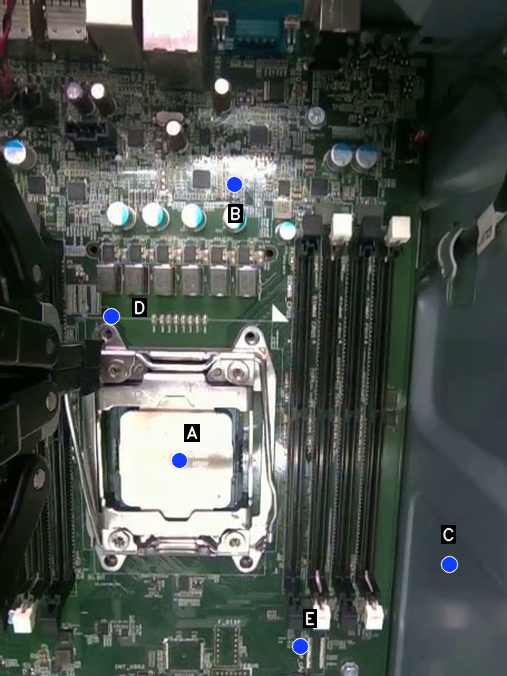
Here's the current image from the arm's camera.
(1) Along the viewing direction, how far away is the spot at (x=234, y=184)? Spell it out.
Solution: One hundred sixty-six millimetres.
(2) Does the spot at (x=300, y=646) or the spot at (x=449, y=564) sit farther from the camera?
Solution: The spot at (x=300, y=646).
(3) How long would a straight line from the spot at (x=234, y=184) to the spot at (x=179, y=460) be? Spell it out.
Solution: One hundred eight millimetres.
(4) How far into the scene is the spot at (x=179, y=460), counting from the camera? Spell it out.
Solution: One hundred seventy-one millimetres.
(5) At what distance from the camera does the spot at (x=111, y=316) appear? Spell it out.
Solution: One hundred seventy-one millimetres.
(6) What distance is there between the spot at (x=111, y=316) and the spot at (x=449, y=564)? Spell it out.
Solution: One hundred forty-eight millimetres.
